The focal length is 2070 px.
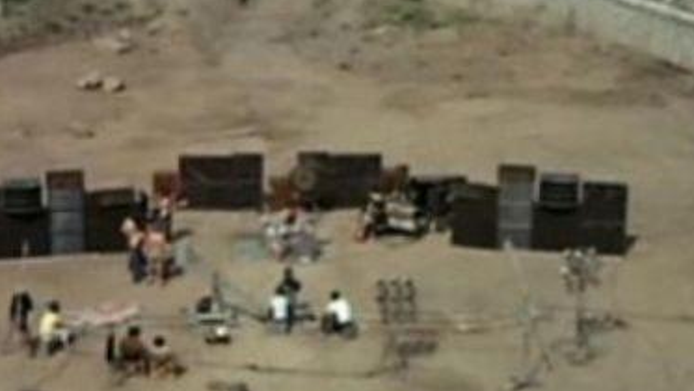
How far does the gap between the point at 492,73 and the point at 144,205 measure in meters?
11.4

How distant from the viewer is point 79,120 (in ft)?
133

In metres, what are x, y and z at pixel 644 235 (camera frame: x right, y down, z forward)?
(4.84, 0.65, 33.94)

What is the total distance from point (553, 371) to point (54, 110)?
1541cm

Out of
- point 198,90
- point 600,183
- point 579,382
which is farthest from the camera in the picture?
point 198,90

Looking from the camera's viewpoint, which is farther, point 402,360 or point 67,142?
point 67,142

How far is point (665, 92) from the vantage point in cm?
4163

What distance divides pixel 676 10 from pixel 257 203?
1281 centimetres

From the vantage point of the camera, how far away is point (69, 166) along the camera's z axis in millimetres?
37760

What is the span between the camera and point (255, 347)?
3007 cm

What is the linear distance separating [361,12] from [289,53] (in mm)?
2746

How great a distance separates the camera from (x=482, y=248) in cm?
3359

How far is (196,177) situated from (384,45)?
10772mm

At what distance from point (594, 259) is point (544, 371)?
13.9 ft

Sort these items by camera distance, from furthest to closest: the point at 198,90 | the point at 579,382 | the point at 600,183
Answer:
the point at 198,90 → the point at 600,183 → the point at 579,382

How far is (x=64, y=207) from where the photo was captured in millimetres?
33420

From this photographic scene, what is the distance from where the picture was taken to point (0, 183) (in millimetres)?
35628

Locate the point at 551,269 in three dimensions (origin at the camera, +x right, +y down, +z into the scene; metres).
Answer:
(3.23, 1.16, 32.87)

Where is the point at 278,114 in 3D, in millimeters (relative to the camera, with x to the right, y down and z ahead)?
(-1351, -1587, 40691)

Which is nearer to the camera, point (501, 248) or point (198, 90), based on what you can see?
point (501, 248)

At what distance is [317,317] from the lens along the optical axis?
30.9 metres

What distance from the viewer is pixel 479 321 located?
3079 centimetres
